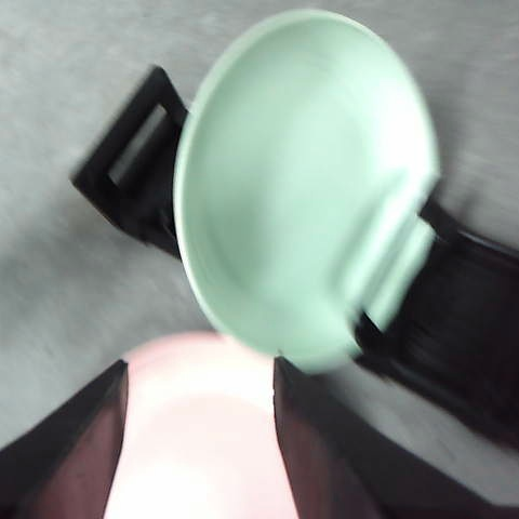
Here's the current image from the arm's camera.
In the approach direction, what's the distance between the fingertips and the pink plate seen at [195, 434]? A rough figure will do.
7 inches
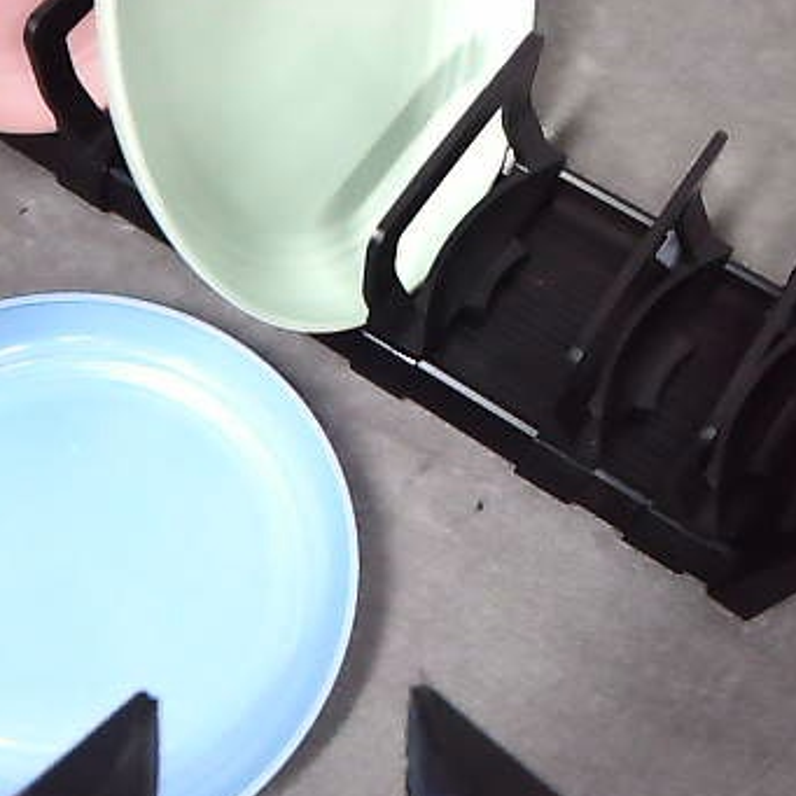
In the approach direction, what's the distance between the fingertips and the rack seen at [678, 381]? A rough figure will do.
11 inches
